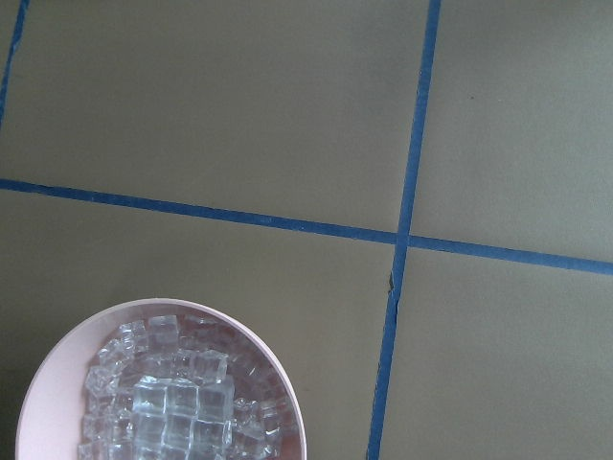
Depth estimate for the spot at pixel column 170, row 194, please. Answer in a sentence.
The photo places the spot at pixel column 170, row 194 at a depth of 0.413 meters.
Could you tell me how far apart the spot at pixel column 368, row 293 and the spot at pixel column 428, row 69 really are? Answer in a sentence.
The distance of the spot at pixel column 368, row 293 from the spot at pixel column 428, row 69 is about 0.208 meters.
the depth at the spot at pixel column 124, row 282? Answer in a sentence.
Seen from the camera, the spot at pixel column 124, row 282 lies at a depth of 0.410 meters.
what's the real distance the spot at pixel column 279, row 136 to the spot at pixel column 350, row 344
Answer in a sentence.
From the spot at pixel column 279, row 136 to the spot at pixel column 350, row 344 it is 0.197 meters.
